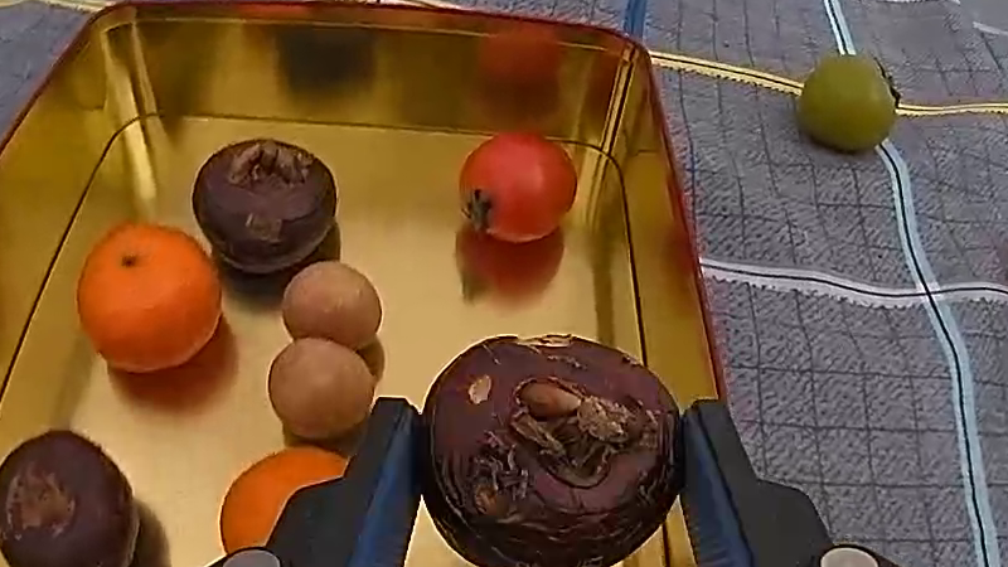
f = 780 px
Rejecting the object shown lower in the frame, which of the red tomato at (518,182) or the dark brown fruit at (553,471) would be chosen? the red tomato
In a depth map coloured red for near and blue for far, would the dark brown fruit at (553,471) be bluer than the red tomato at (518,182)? no
